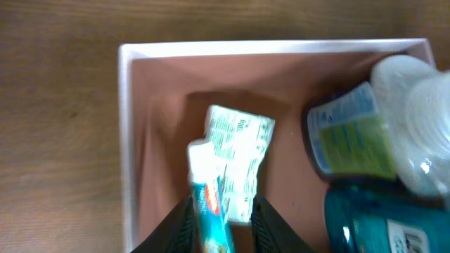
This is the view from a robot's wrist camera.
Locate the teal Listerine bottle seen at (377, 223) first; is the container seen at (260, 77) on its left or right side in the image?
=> left
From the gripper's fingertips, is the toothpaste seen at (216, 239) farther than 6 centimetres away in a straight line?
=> no
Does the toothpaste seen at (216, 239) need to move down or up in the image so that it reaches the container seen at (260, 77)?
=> up
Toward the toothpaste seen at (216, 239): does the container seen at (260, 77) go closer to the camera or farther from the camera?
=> closer
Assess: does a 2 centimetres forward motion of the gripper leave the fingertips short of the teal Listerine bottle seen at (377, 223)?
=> yes
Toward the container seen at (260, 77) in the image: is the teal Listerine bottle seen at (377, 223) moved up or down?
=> up
